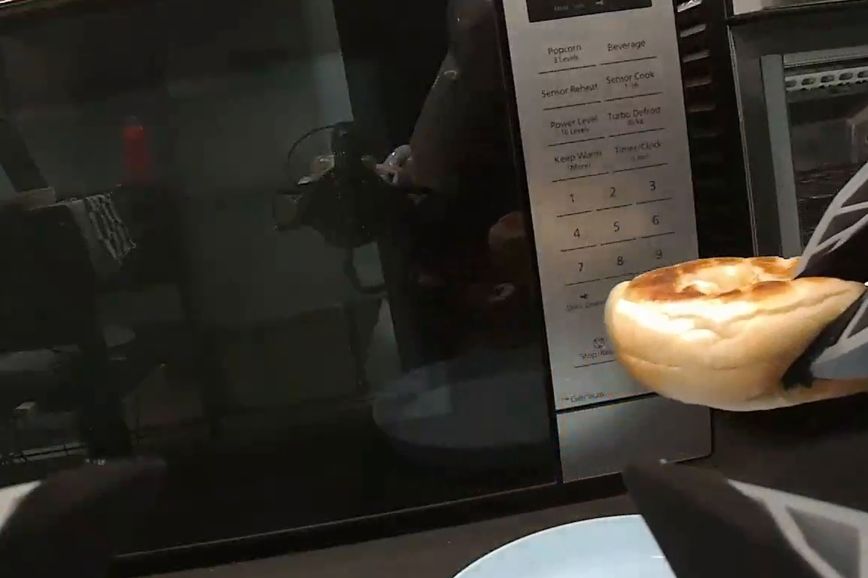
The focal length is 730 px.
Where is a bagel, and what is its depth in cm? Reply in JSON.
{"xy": [709, 333], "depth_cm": 21.6}
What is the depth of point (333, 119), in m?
0.348
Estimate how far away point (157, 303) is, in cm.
36.0
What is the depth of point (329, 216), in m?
0.357
